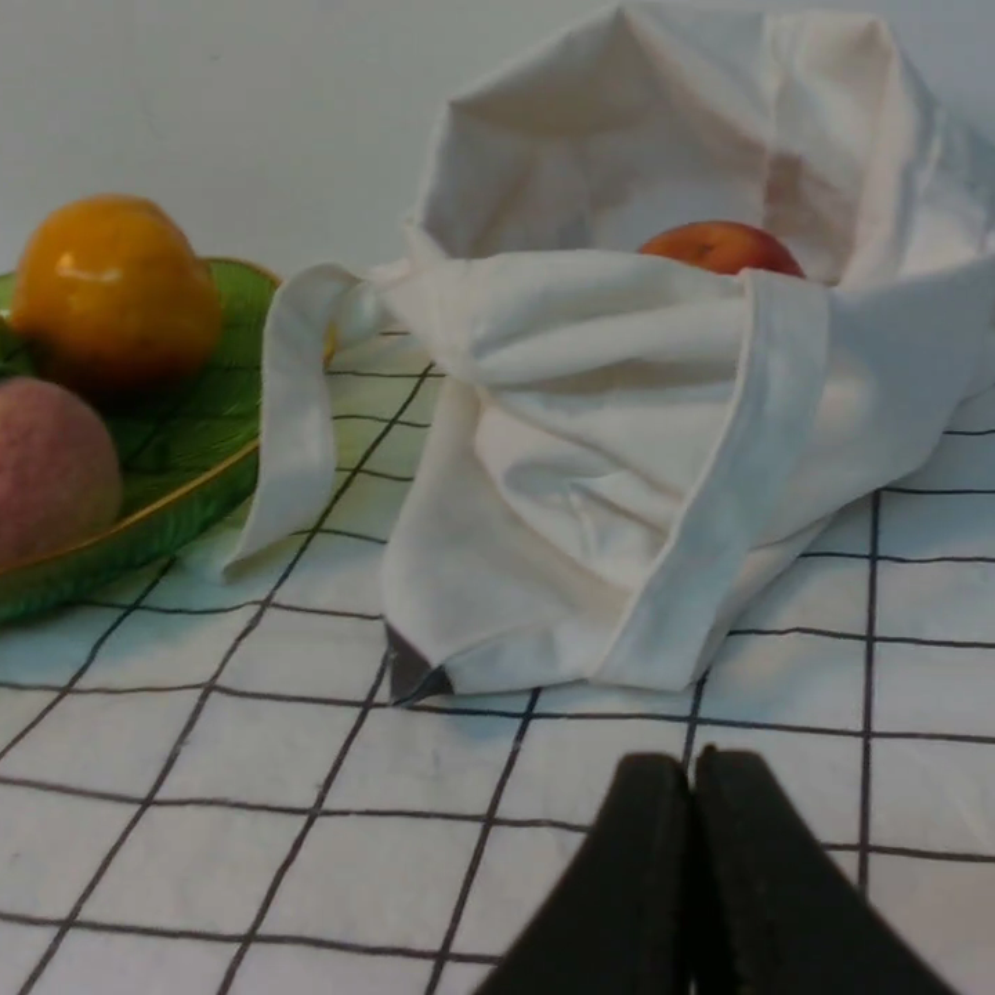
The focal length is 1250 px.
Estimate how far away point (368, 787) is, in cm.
34.8
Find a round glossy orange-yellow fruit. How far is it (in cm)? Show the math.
Pixel: (115, 313)
Edge pixels: (57, 210), (164, 389)
Span in the image = sqrt((164 - 57)^2 + (389 - 210)^2) = 209 px
Actual span ≈ 7.6 cm
Depth = focal length * actual span / span in the image = 1250 * 7.6 / 209 = 45.5 cm
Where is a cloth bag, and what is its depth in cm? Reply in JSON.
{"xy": [680, 405], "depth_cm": 37.1}
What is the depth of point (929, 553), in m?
0.428
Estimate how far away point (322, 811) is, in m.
0.342
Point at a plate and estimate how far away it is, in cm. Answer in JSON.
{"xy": [188, 433], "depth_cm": 50.1}
